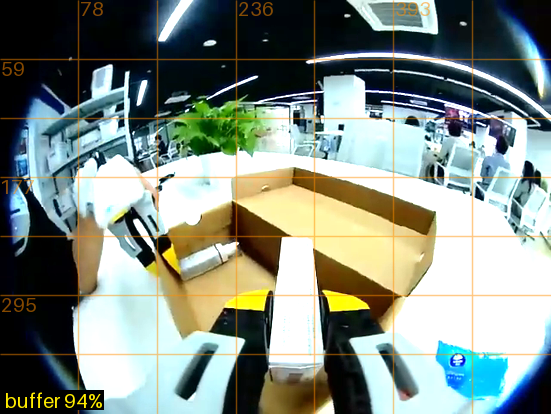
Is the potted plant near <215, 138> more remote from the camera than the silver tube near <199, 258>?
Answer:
yes
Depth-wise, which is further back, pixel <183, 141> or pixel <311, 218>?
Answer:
pixel <183, 141>
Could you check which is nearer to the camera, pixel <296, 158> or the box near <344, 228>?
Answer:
the box near <344, 228>
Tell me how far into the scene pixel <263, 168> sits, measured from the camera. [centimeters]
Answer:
85.3 cm
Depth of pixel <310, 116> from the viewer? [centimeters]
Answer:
457.6 cm
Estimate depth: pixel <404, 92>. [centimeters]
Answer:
334.7 cm
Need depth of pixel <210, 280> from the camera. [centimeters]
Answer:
27.0 cm
